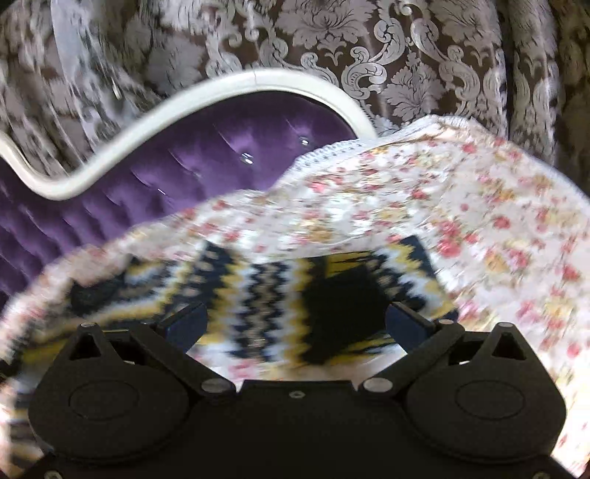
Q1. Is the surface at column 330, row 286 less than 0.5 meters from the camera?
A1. yes

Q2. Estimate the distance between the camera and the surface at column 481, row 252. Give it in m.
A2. 0.224 meters from the camera.

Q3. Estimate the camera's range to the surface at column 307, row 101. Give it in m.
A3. Roughly 0.409 meters from the viewpoint.

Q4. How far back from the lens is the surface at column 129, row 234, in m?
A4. 0.447 meters or so.

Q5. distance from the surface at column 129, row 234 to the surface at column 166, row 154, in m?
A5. My estimate is 0.164 meters.

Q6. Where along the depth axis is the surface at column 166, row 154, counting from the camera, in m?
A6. The depth is 0.421 meters.

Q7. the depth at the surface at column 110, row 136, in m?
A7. It's about 0.415 meters away.

